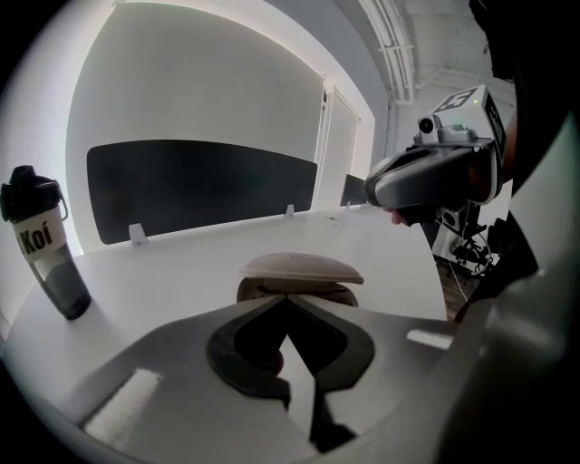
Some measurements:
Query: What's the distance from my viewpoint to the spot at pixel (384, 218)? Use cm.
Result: The spot at pixel (384, 218) sits about 83.8 centimetres away.
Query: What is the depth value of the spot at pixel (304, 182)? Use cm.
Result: I'd say 59.2 centimetres.
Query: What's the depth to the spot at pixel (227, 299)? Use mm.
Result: The spot at pixel (227, 299) sits about 178 millimetres away.
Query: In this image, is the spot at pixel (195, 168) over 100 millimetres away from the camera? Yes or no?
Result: yes
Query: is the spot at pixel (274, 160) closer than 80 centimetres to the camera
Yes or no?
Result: yes
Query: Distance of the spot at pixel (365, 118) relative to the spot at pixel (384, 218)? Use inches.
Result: Just about 49.3 inches.
